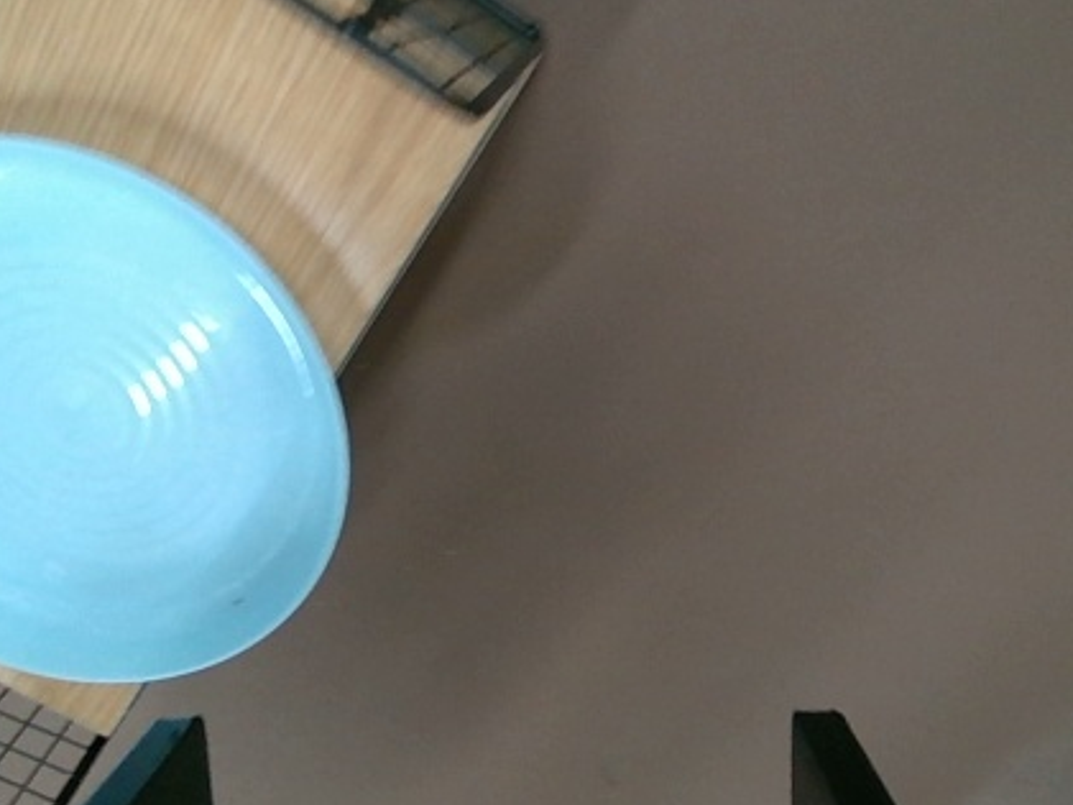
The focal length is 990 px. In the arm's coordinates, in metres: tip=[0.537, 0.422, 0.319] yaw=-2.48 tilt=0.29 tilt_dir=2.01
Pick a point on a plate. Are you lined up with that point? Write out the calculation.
Plate: pixel (52, 415)
Going straight down, the gripper lands at: (577, 236)
Error right in the image ≈ -0.161 m
Error up in the image ≈ -0.014 m
Image right, in the arm's axes = (cos(yaw), sin(yaw)) = (cos(-2.48), sin(-2.48)) = (-0.789, -0.614)
Image up, in the arm's axes = (-sin(yaw), cos(yaw)) = (0.614, -0.789)
Move = error right × image right + error up × image up = -0.161 × (-0.789, -0.614) + (-0.014) × (0.614, -0.789) = (0.118, 0.110) m
Target = tip + move = (0.537, 0.422) + (0.118, 0.110) = (0.655, 0.532) m
Distance to move = √(0.118² + 0.110²) = 0.161 m
Lined up (within 0.02 m)? 0.161 ≥ 0.02, so no
